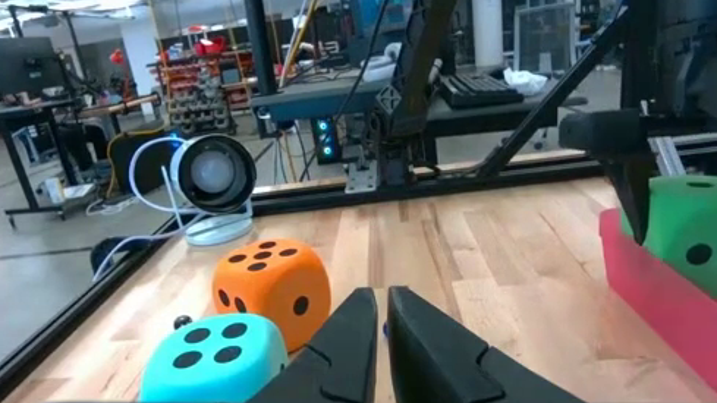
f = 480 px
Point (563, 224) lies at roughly 59 cm from the camera.
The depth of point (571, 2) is 400 cm.
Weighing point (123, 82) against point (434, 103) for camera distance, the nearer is point (434, 103).
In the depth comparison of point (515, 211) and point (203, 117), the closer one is point (515, 211).
